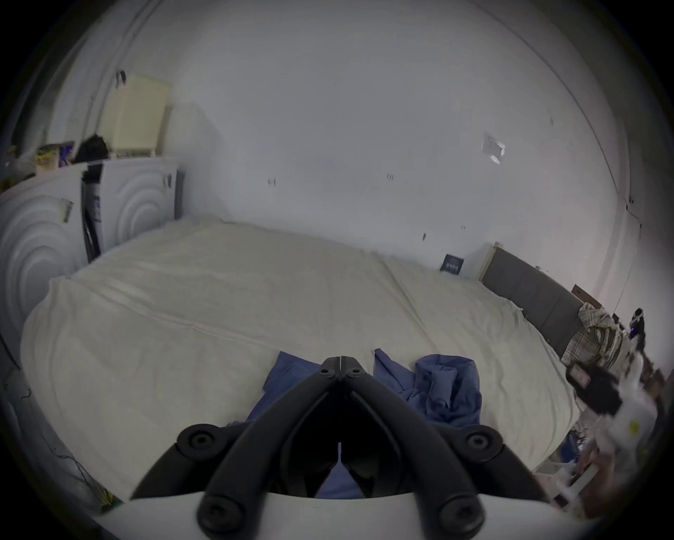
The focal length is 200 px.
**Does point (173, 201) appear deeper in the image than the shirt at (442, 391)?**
Yep.

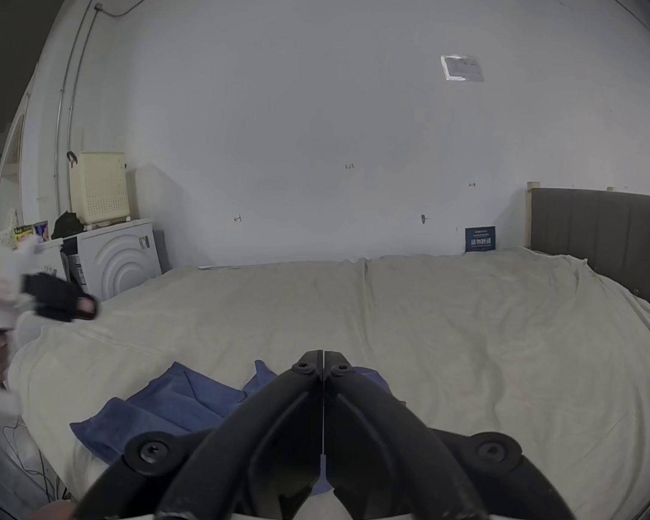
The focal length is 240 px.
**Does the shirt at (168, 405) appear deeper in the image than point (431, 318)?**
Nope.

